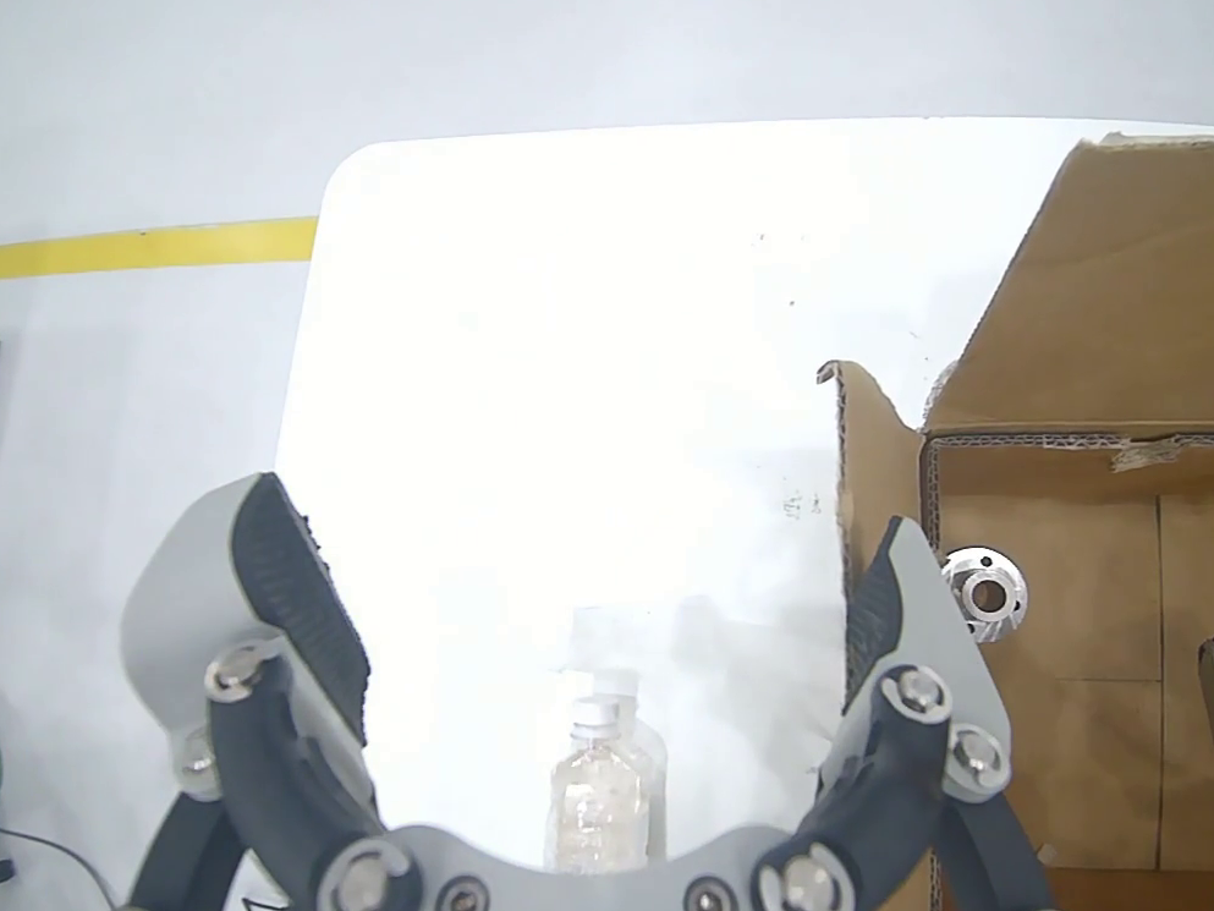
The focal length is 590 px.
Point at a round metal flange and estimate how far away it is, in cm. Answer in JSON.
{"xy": [987, 583], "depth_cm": 34.5}
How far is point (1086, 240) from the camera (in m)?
0.145
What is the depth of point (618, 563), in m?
0.404
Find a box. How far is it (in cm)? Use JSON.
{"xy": [1166, 418], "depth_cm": 20.6}
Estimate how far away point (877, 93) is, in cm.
103.1
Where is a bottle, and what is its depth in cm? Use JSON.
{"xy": [595, 785], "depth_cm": 36.2}
